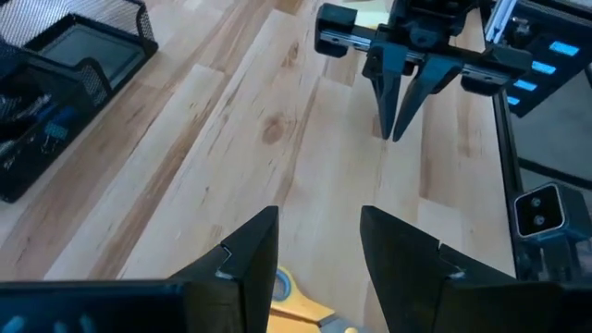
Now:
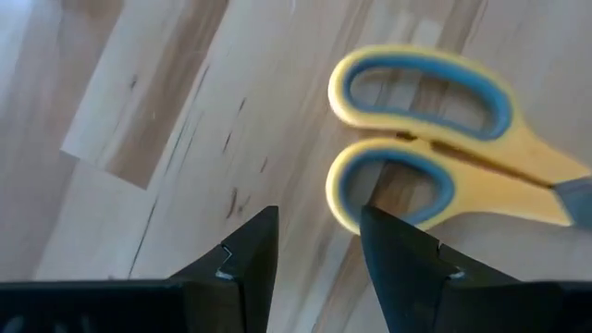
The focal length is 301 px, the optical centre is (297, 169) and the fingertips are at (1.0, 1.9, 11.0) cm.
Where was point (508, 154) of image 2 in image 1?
[292, 307]
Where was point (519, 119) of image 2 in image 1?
[294, 287]
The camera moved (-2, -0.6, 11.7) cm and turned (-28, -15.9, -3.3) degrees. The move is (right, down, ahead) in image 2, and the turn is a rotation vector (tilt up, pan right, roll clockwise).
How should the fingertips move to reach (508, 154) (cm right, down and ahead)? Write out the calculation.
In image 1: (292, 307)
Lens distortion: small
Corrected for the turn = (292, 307) rotated by (28, 15.9, 3.3) degrees = (372, 154)
Disparity in x = 372 − 508 = -136 px
Pixels from centre = 372 − 297 = 75 px
Depth = (focal length × move right − pixels from centre × move ahead) ÷ disparity = (301 × (-2) − 75 × 11.7) ÷ (-136) = (-602 − 877.5) ÷ (-136) = -1479.5 ÷ (-136) = 10.9 cm
Right of the camera = (x − centre x) × depth ÷ focal length = (508 − 297) × 10.9 ÷ 301 = 7.6 cm
Down from the camera = (y − centre y) × depth ÷ focal length = (154 − 169) × 10.9 ÷ 301 = -0.5 cm
From the fingertips = (right, down, depth) − fingertips = (7.6, -0.5, 10.9) − (1.0, 1.9, 11.0) = (6.6, -2.4, -0.1) cm
Would the fingertips close on that exact spot? no
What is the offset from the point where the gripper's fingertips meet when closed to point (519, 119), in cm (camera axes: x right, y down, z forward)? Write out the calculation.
In image 1: (294, 287)
Lens distortion: small
Corrected for the turn = (294, 287) rotated by (28, 15.9, 3.3) degrees = (376, 137)
Disparity in x = 376 − 519 = -143 px
Pixels from centre = 376 − 297 = 79 px
Depth = (focal length × move right − pixels from centre × move ahead) ÷ disparity = (301 × (-2) − 79 × 11.7) ÷ (-143) = (-602 − 924.3) ÷ (-143) = -1526.3 ÷ (-143) = 10.7 cm
Right of the camera = (x − centre x) × depth ÷ focal length = (519 − 297) × 10.7 ÷ 301 = 7.9 cm
Down from the camera = (y − centre y) × depth ÷ focal length = (119 − 169) × 10.7 ÷ 301 = -1.8 cm
From the fingertips = (right, down, depth) − fingertips = (7.9, -1.8, 10.7) − (1.0, 1.9, 11.0) = (6.9, -3.7, -0.3) cm
Would the fingertips close on that exact spot? no
